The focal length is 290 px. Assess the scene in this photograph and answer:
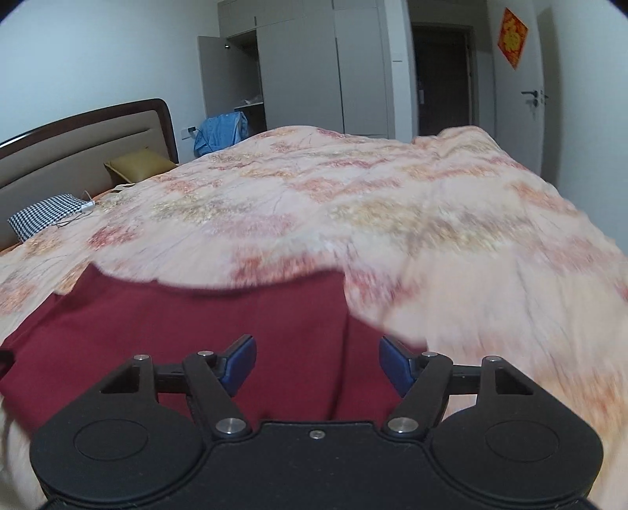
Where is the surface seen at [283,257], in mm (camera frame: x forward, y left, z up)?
(400, 48, 18)

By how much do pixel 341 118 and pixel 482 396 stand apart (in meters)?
2.921

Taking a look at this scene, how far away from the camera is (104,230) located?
2.047ft

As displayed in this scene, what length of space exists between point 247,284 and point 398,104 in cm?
266.9

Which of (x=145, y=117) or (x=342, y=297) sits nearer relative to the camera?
(x=342, y=297)

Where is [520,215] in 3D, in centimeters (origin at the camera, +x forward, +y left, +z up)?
(40.9, -34.2, 9.3)

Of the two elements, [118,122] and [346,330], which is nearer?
[346,330]

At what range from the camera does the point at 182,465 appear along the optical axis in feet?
0.134

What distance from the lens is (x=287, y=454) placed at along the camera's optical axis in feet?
0.157

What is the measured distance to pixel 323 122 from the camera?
263.5 cm

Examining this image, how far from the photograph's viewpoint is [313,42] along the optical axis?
2215mm

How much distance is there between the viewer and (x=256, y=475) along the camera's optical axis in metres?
0.042

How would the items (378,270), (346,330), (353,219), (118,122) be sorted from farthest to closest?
(118,122), (353,219), (378,270), (346,330)

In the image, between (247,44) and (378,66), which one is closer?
(378,66)

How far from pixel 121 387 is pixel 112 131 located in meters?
2.143

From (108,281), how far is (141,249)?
0.130 m

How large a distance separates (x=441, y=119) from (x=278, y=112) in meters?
2.338

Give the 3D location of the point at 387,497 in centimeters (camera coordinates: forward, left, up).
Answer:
(3.7, -1.1, -3.7)

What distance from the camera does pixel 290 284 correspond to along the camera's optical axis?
31.3 centimetres

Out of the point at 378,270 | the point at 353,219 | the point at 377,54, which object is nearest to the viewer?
the point at 378,270

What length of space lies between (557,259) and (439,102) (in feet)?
13.456

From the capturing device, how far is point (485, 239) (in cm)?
37.2

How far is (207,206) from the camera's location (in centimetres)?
64.2
